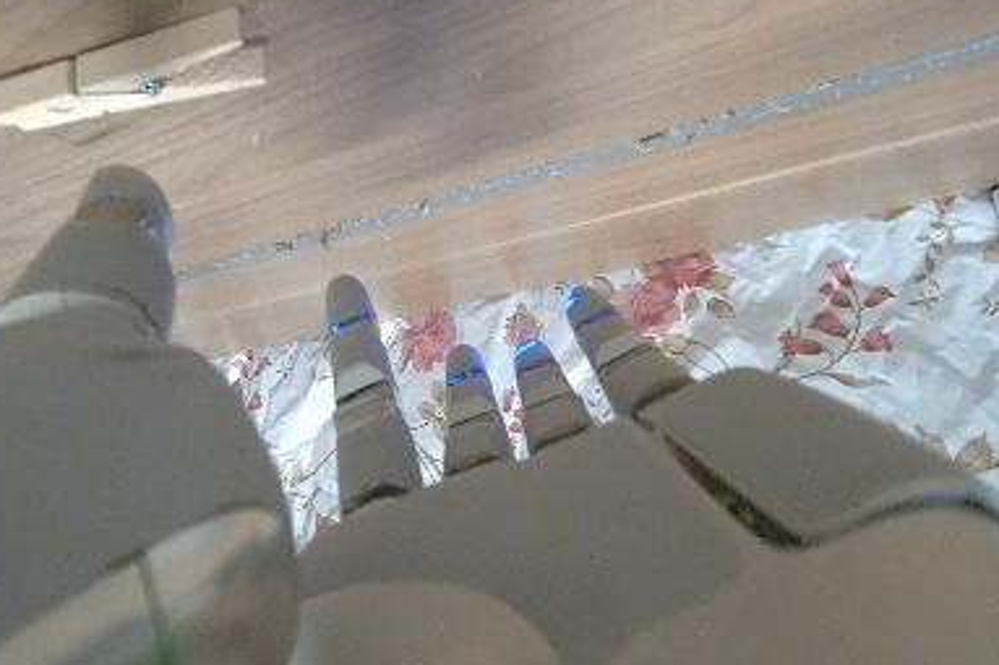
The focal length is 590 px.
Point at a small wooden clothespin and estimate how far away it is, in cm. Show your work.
Location: (183, 63)
Edges: (115, 42), (129, 111)
Size in the image = √((129 - 115)² + (111 - 42)²) = 70 px
Physical size ≈ 1.8 cm
Depth = focal length × physical size / size in the image = 590 × 1.8 / 70 = 15.2 cm
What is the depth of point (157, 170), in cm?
21.9
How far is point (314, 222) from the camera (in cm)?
29.6
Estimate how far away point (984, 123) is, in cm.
30.6
